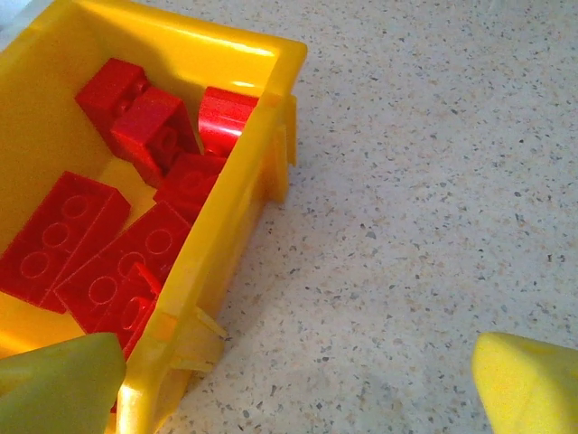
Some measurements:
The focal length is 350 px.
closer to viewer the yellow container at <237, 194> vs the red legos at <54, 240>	The yellow container
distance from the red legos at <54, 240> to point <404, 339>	174 millimeters
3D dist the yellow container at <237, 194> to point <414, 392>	122 millimeters
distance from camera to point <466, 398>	158 millimeters
